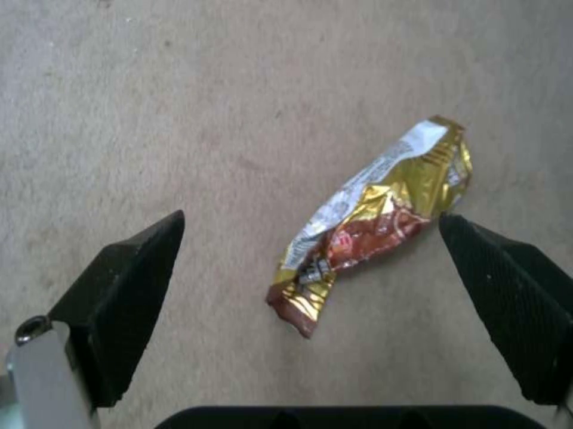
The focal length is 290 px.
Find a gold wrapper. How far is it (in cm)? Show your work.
Pixel: (373, 223)
Opposite edges: (273, 308), (463, 136)
Span in pixels = √((463 - 273)² + (308 - 136)²) = 256 px
Actual span ≈ 21.3 cm
Distance = focal length · actual span / span in pixels = 290 · 21.3 / 256 = 24.1 cm
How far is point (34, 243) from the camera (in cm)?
25.2
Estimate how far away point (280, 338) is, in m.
0.231
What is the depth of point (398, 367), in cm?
23.2
